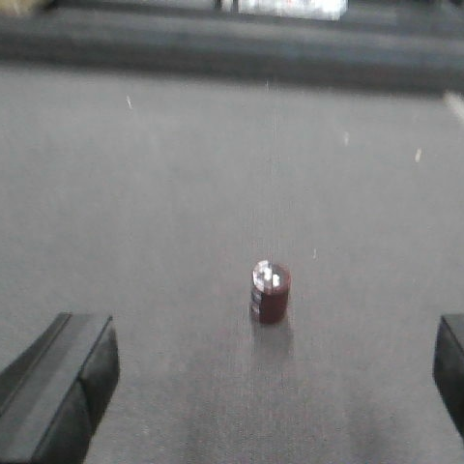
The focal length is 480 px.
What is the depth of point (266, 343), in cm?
36.9
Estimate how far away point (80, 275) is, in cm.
41.0
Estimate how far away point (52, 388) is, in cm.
9.1
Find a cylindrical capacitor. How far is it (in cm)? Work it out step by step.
Location: (269, 277)
Endpoints: (268, 323), (272, 263)
Apparent size = √((272 − 268)² + (323 − 263)²) = 60 px
Actual size ≈ 4.8 cm
Distance = focal length × actual size / apparent size = 480 × 4.8 / 60 = 38.4 cm
